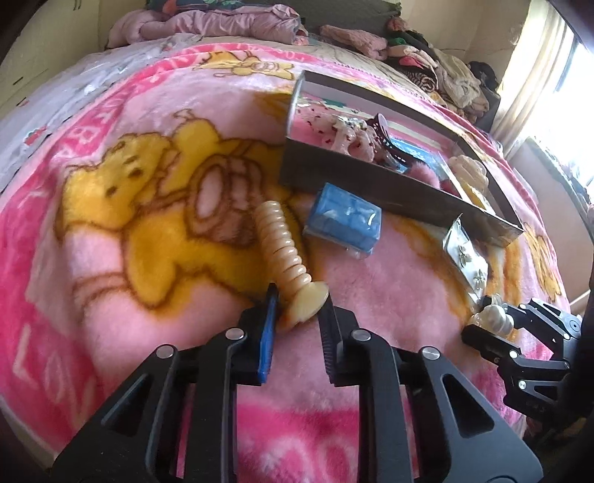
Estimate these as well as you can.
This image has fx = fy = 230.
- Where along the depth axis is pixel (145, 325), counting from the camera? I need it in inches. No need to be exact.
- 3 inches.
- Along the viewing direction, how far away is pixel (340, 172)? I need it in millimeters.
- 150 millimeters.
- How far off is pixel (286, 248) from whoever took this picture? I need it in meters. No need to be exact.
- 0.12 meters.
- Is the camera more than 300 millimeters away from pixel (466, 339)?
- No.
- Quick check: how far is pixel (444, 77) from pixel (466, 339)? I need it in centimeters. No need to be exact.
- 185 centimeters.
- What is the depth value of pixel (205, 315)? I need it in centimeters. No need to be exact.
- 10 centimeters.
